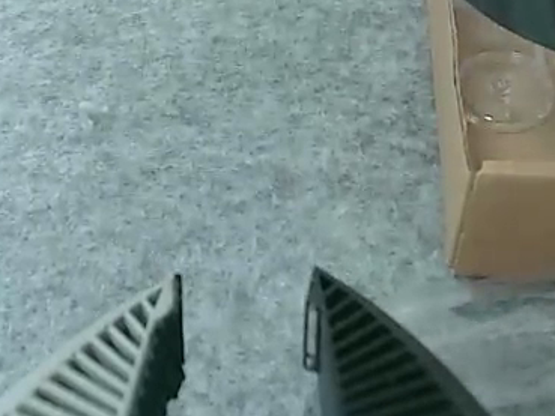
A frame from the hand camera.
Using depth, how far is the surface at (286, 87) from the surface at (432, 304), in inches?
roughly 3.8in
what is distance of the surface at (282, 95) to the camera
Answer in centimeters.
roughly 24.8cm
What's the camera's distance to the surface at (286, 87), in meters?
roughly 0.250m
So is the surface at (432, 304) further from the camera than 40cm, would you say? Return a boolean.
false
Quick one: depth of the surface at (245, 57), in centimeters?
roughly 26.0cm
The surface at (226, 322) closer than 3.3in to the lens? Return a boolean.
false
